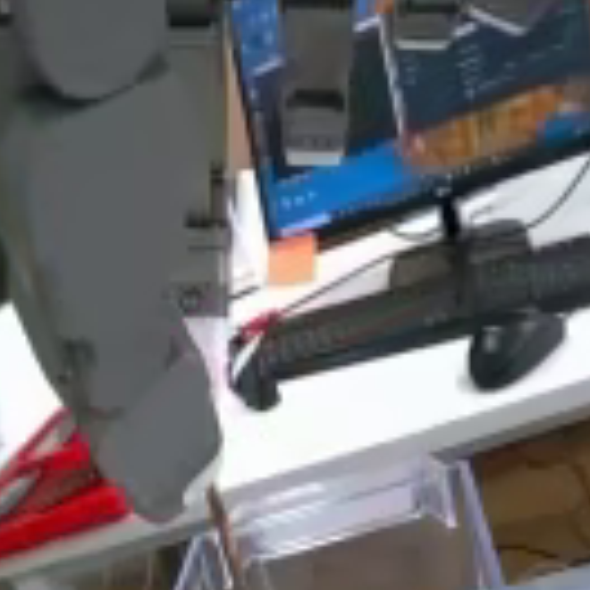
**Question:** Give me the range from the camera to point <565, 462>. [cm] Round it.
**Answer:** Approx. 174 cm

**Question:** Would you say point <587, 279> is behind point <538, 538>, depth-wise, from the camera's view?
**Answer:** No

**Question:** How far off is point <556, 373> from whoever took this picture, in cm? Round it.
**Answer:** Approx. 55 cm

